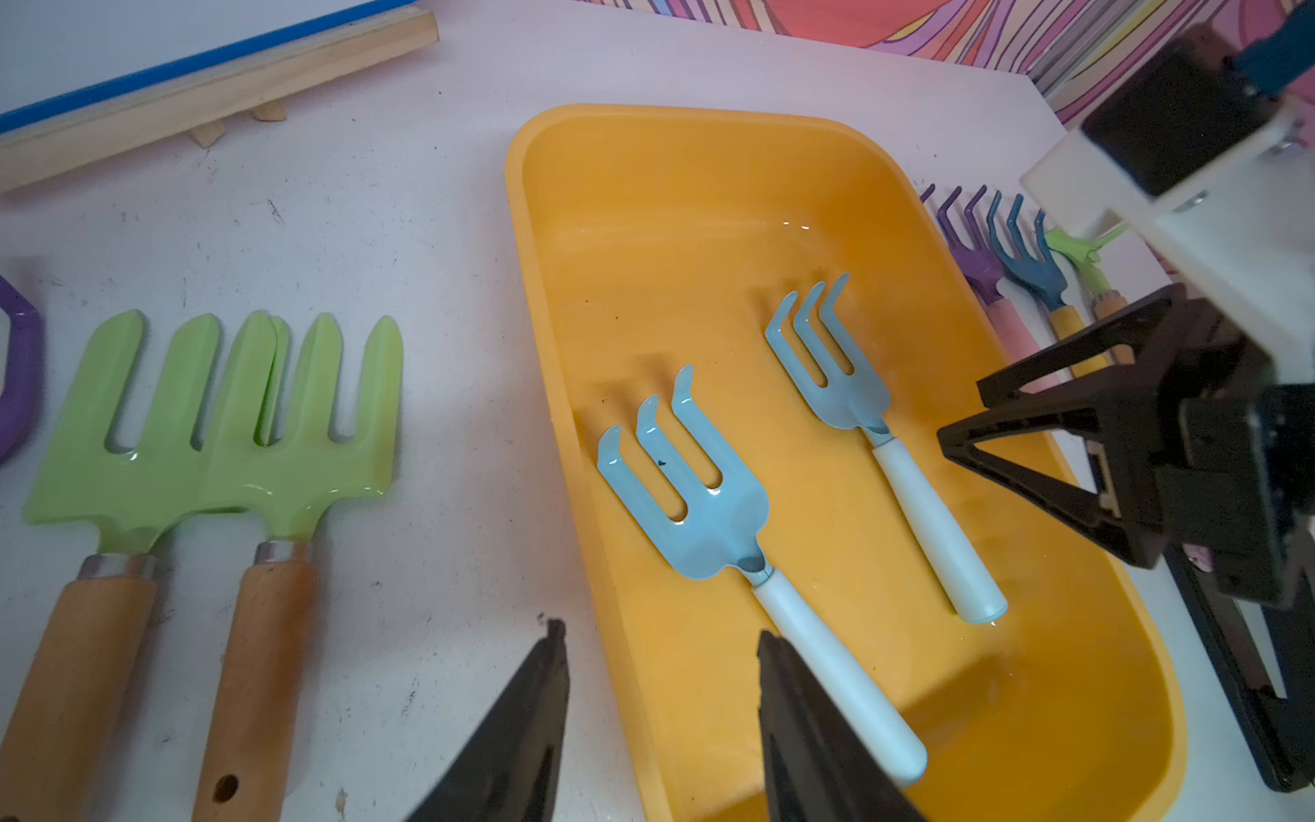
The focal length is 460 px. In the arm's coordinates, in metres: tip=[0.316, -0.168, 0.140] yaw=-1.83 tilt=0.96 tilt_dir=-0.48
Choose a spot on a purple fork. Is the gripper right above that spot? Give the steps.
Purple fork: at (979, 264)
Spot straight below the gripper: (577, 656)
Gap right in the picture ≈ 0.324 m
Gap up in the picture ≈ 0.279 m
Picture right, in the arm's axes = (cos(yaw), sin(yaw)) = (cos(-1.83), sin(-1.83)) = (-0.256, -0.967)
Picture up, in the arm's axes = (-sin(yaw), cos(yaw)) = (0.967, -0.256)
Move = gap right * picture right + gap up * picture up = 0.324 * (-0.256, -0.967) + 0.279 * (0.967, -0.256) = (0.187, -0.385) m
Target = tip + move = (0.316, -0.168) + (0.187, -0.385) = (0.503, -0.553) m
Length of the move = sqrt(0.187^2 + (-0.385)^2) = 0.428 m
Lined up (within 0.02 m)? 0.428 >= 0.02, so no
